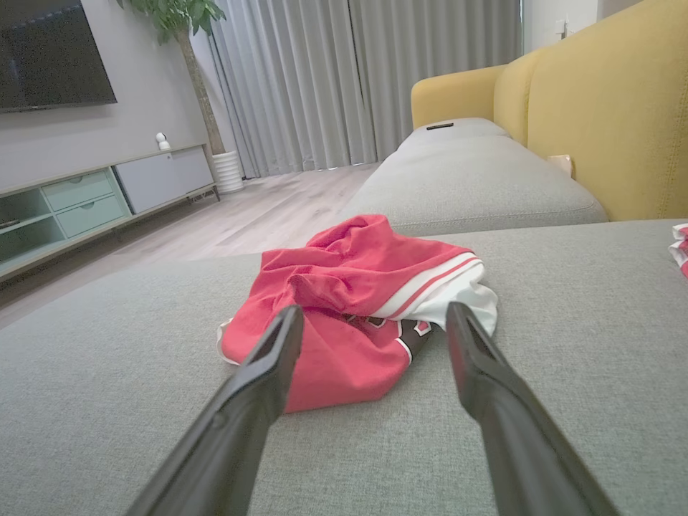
| the garment at column 355, row 302 depth from viewpoint | 10.0 in |
| the TV cabinet at column 53, row 208 camera distance | 78.8 in |
| the surface at column 423, row 178 z-depth | 34.6 in |
